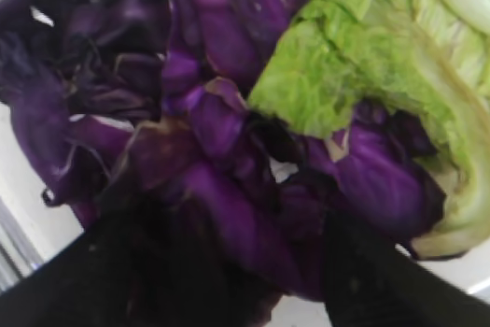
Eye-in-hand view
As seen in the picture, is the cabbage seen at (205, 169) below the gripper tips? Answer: No.
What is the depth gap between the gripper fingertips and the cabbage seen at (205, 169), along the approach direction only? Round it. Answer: 0.01m or so.
